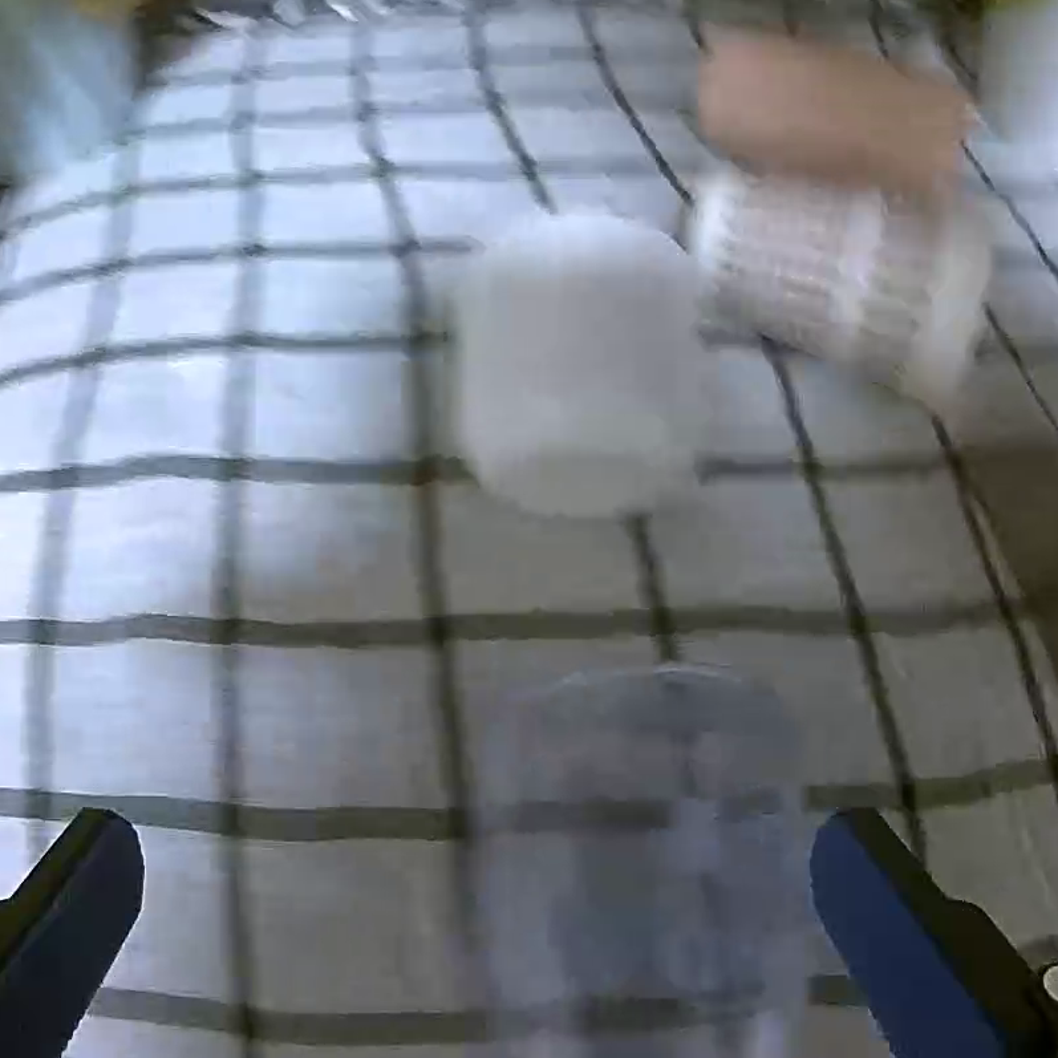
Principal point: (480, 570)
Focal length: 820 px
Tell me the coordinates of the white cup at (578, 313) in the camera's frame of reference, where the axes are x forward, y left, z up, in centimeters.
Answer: (19.0, -2.5, 6.5)
